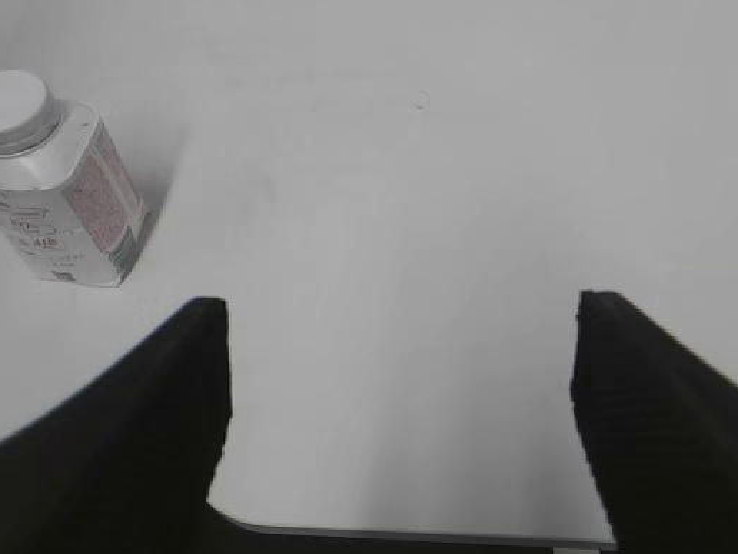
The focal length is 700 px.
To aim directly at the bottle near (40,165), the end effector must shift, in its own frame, down.
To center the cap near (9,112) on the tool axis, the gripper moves 170 millimeters left and 20 millimeters down.
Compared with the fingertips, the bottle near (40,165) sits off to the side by 163 millimeters left.
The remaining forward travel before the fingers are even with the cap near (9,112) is 204 millimeters.
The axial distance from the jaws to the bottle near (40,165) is 207 millimeters.
